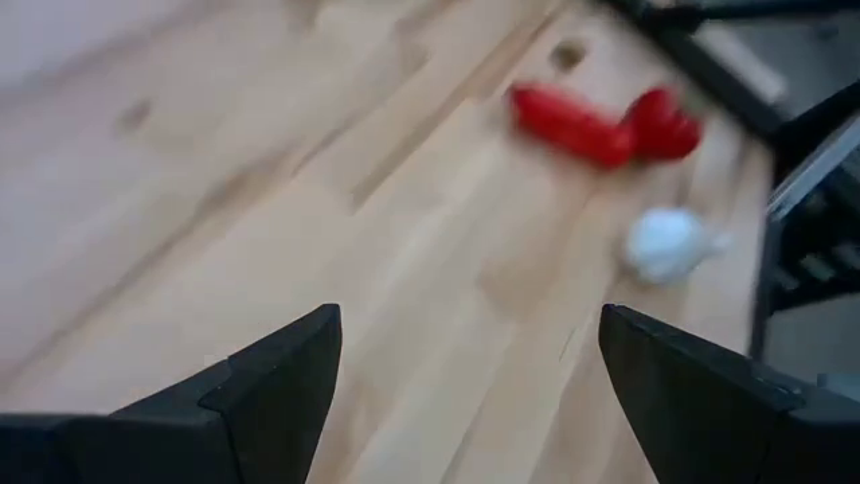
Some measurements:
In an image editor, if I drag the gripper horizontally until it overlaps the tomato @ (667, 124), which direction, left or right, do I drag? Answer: Right
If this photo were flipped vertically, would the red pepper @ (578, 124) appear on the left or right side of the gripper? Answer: Right
